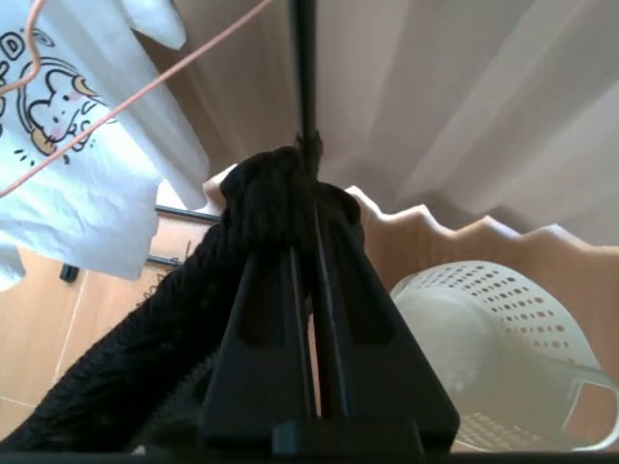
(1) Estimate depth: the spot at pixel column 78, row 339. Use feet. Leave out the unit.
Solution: 4.1
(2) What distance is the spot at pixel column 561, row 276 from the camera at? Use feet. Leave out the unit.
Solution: 4.3
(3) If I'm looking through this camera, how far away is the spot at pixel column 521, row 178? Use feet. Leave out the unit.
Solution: 3.0
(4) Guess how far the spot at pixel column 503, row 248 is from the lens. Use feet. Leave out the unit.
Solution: 4.4
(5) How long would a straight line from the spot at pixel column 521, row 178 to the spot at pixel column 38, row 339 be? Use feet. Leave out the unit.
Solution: 4.7
